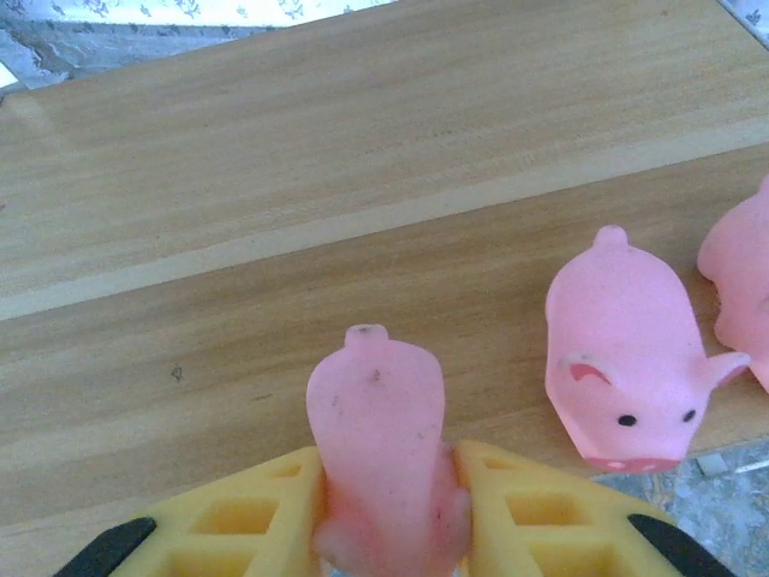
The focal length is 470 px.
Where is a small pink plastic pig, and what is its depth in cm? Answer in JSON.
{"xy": [733, 259], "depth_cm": 10.4}
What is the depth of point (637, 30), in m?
0.171
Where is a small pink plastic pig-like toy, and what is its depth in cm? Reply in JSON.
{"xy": [631, 378], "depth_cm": 8.5}
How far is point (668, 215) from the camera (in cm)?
13.1
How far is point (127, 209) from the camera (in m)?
0.159
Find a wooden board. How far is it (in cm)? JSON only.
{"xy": [404, 113], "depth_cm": 16.5}
